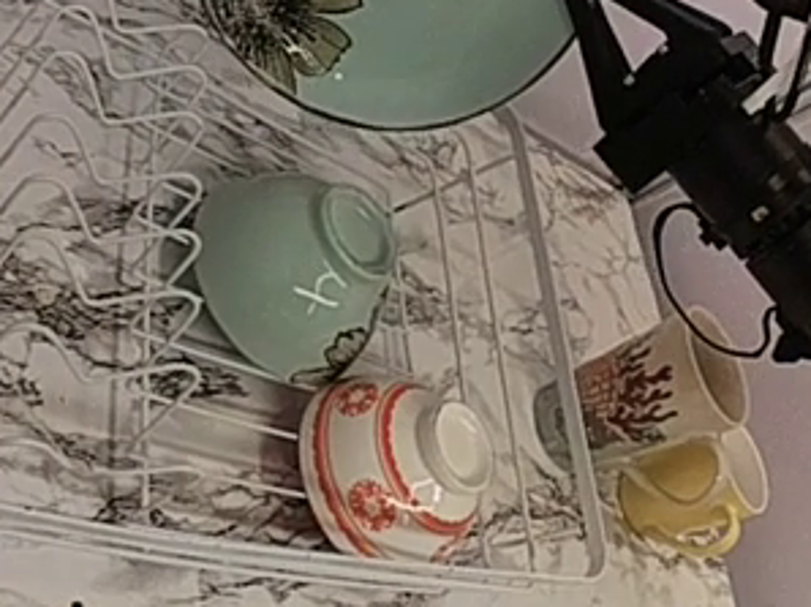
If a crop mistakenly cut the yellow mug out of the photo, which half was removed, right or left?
right
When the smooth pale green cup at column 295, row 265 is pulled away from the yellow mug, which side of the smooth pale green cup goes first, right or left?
left
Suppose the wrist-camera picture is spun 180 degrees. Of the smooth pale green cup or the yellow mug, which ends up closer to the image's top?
the yellow mug
